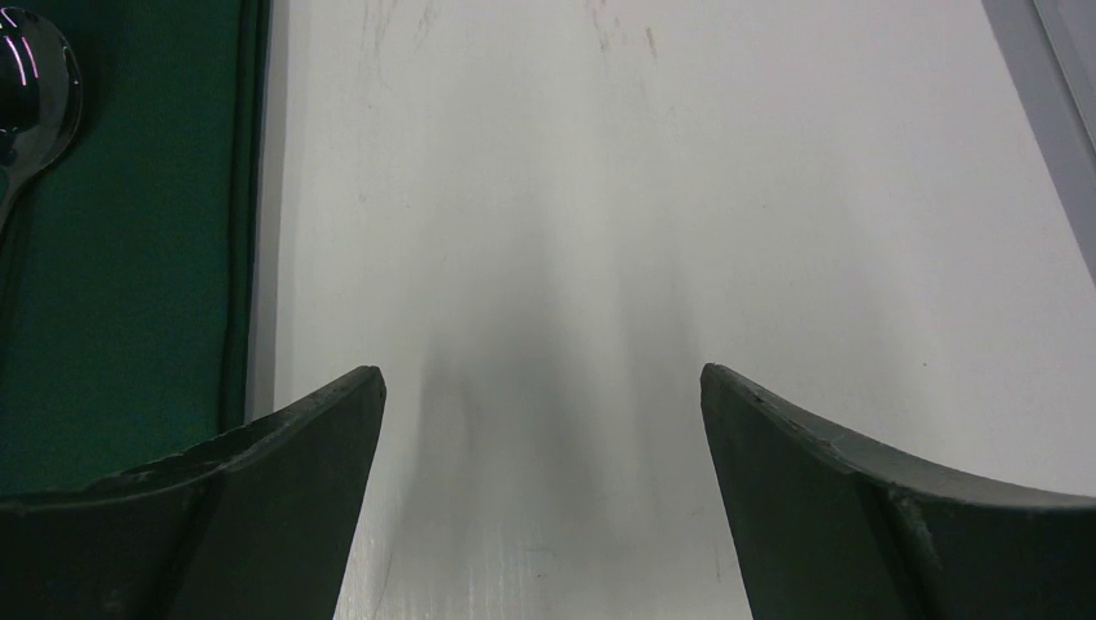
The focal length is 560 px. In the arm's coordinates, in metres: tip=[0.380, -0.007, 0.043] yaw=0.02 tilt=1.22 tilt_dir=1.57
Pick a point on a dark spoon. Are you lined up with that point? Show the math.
Dark spoon: at (39, 71)
Spot straight below the gripper: (533, 397)
Offset right in the image ≈ -0.164 m
Offset up in the image ≈ 0.100 m
Image right, in the arm's axes = (cos(yaw), sin(yaw)) = (cos(0.02), sin(0.02)) = (1.000, 0.020)
Image up, in the arm's axes = (-sin(yaw), cos(yaw)) = (-0.020, 1.000)
Move = offset right × image right + offset up × image up = -0.164 × (1.000, 0.020) + 0.100 × (-0.020, 1.000) = (-0.166, 0.097) m
Target = tip + move = (0.380, -0.007) + (-0.166, 0.097) = (0.214, 0.090) m
Distance to move = √((-0.166)² + 0.097²) = 0.192 m
Lined up (within 0.02 m)? 0.192 ≥ 0.02, so no
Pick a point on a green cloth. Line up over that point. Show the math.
Green cloth: at (127, 244)
Spot straight below the gripper: (533, 397)
Offset right in the image ≈ -0.133 m
Offset up in the image ≈ 0.047 m
Image right, in the arm's axes = (cos(yaw), sin(yaw)) = (cos(0.02), sin(0.02)) = (1.000, 0.020)
Image up, in the arm's axes = (-sin(yaw), cos(yaw)) = (-0.020, 1.000)
Move = offset right × image right + offset up × image up = -0.133 × (1.000, 0.020) + 0.047 × (-0.020, 1.000) = (-0.134, 0.044) m
Target = tip + move = (0.380, -0.007) + (-0.134, 0.044) = (0.246, 0.037) m
Distance to move = √((-0.134)² + 0.044²) = 0.141 m
Lined up to begin with (within 0.02 m)? 0.141 ≥ 0.02, so no
